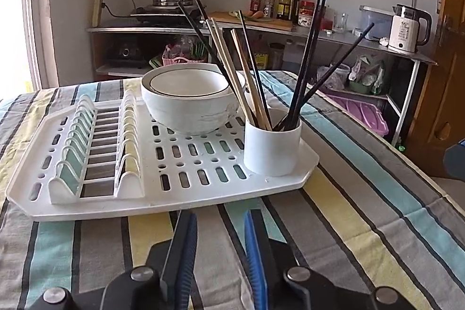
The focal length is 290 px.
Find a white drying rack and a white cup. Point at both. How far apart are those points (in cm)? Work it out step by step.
White drying rack: pixel (94, 198), depth ~ 29.0 cm
White cup: pixel (273, 146), depth ~ 32.4 cm
Difference across the image ~ 20.3 cm
Depth difference = 32.4 - 29.0 = 3.4 cm
Distance = sqrt(difference across the image**2 + depth difference**2) = sqrt(20.3**2 + 3.4**2) = 20.6 cm
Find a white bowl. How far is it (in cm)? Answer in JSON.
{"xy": [189, 101], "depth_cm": 36.2}
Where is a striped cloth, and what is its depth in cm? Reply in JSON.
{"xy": [369, 205], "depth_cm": 32.1}
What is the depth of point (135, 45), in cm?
154.7
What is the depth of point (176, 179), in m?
0.337
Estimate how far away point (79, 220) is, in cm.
27.5
